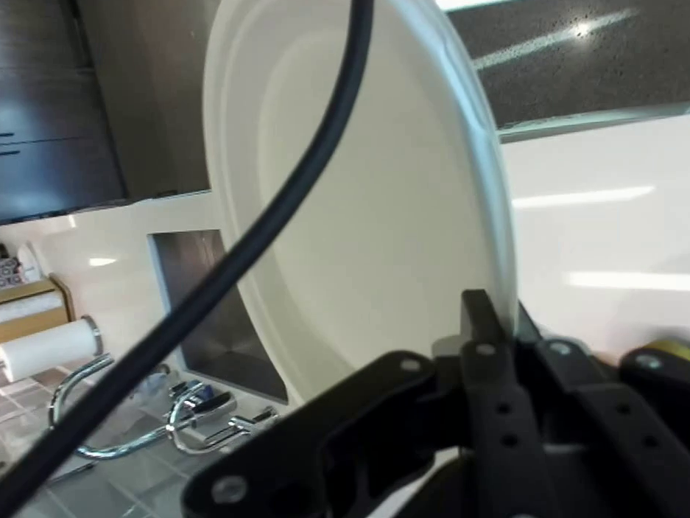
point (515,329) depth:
0.14 meters
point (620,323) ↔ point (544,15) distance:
1.12 meters
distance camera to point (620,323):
0.62 meters
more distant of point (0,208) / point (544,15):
Point (0,208)
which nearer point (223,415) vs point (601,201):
Point (601,201)
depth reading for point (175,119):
3.38 meters
